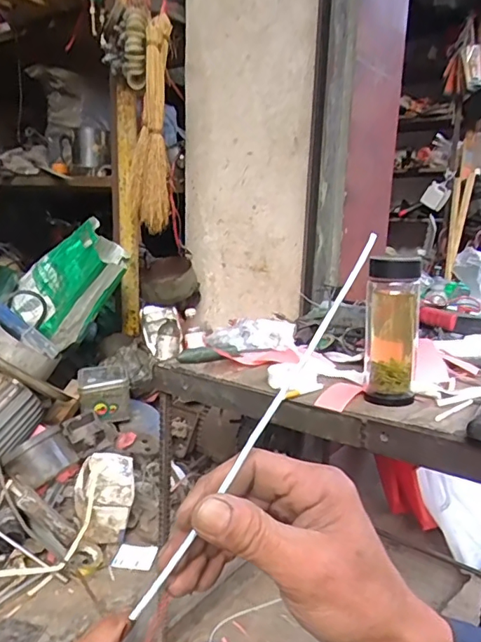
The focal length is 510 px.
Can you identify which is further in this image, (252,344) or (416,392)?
(252,344)

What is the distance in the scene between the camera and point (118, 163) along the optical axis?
1522mm

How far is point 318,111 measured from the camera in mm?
1331

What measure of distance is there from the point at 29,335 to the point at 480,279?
0.989 m

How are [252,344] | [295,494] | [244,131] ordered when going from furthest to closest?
1. [244,131]
2. [252,344]
3. [295,494]

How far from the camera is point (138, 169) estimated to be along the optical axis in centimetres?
137.1

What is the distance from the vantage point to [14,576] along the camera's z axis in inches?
35.44

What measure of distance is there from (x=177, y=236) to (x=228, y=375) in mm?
985

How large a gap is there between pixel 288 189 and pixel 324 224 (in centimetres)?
18.0

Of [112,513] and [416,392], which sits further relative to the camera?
[112,513]

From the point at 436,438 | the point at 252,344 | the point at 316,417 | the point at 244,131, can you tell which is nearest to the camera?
the point at 436,438

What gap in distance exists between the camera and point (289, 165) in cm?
139.3

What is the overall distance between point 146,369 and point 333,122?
31.12 inches

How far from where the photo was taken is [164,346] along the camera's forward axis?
1488mm

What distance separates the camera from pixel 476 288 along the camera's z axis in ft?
3.097

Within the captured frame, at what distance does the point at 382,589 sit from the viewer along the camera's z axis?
0.822 ft

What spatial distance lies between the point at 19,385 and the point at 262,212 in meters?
0.780

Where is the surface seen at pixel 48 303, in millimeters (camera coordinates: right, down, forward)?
(-492, -44, 1327)

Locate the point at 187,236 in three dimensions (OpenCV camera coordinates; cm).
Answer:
(-17.0, -27.0, 166.6)

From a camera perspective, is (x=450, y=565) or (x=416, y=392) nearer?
(x=416, y=392)

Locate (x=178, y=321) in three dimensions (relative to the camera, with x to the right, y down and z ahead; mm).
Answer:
(-186, 3, 1549)

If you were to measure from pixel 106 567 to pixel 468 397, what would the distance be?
2.363 ft

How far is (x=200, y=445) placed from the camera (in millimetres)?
1336
